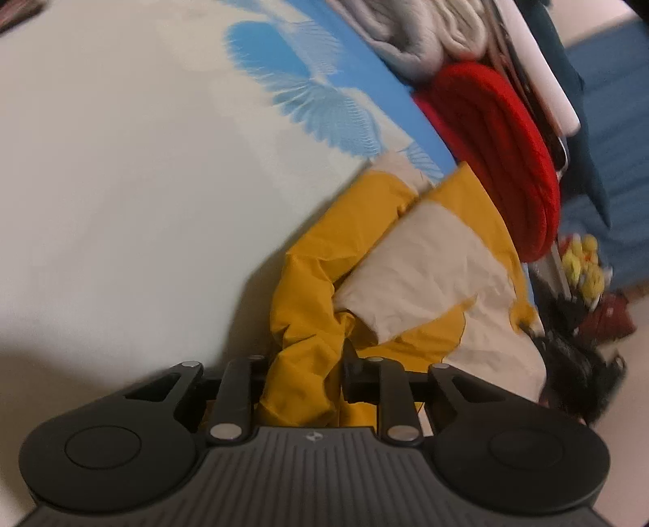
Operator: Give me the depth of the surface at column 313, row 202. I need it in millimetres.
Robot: 269
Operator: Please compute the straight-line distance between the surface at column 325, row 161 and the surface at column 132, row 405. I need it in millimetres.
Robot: 291
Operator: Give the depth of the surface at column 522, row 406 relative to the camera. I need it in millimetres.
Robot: 61
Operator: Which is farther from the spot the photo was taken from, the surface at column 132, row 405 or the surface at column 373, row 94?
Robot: surface at column 373, row 94
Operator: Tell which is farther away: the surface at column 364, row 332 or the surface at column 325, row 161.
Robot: surface at column 325, row 161
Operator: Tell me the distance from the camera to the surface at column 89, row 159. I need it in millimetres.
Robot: 145
